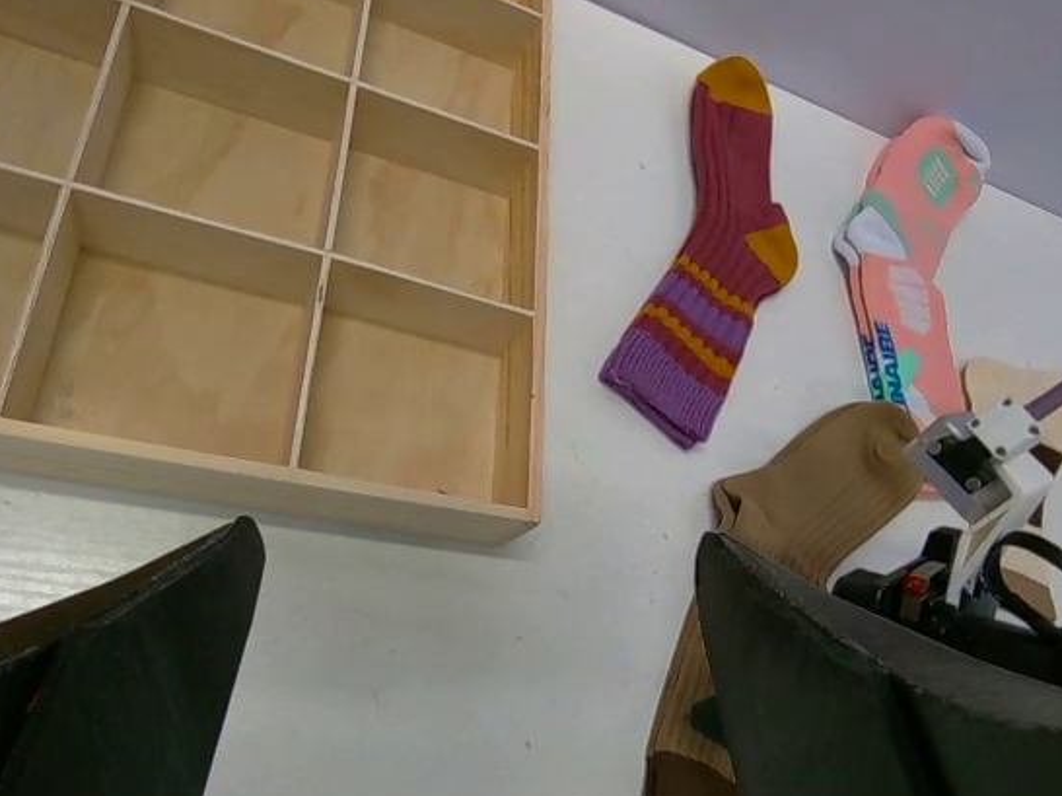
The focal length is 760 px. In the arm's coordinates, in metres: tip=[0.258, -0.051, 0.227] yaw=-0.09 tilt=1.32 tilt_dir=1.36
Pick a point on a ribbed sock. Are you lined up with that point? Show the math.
Ribbed sock: at (672, 362)
Going straight down, the gripper lands at: (288, 673)
Gap right in the image ≈ 0.202 m
Gap up in the image ≈ 0.194 m
Image right, in the arm's axes = (cos(yaw), sin(yaw)) = (cos(-0.09), sin(-0.09)) = (0.996, -0.090)
Image up, in the arm's axes = (-sin(yaw), cos(yaw)) = (0.090, 0.996)
Move = gap right × image right + gap up × image up = 0.202 × (0.996, -0.090) + 0.194 × (0.090, 0.996) = (0.219, 0.175) m
Target = tip + move = (0.258, -0.051) + (0.219, 0.175) = (0.477, 0.124) m
Distance to move = √(0.219² + 0.175²) = 0.280 m
Lined up (within 0.02 m)? 0.280 ≥ 0.02, so no
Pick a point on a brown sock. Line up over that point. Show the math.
Brown sock: at (841, 479)
Going straight down, the gripper lands at: (288, 673)
Gap right in the image ≈ 0.333 m
Gap up in the image ≈ 0.140 m
Image right, in the arm's axes = (cos(yaw), sin(yaw)) = (cos(-0.09), sin(-0.09)) = (0.996, -0.090)
Image up, in the arm's axes = (-sin(yaw), cos(yaw)) = (0.090, 0.996)
Move = gap right × image right + gap up × image up = 0.333 × (0.996, -0.090) + 0.140 × (0.090, 0.996) = (0.344, 0.109) m
Target = tip + move = (0.258, -0.051) + (0.344, 0.109) = (0.602, 0.058) m
Distance to move = √(0.344² + 0.109²) = 0.361 m
Lined up before the move (within 0.02 m)? 0.361 ≥ 0.02, so no
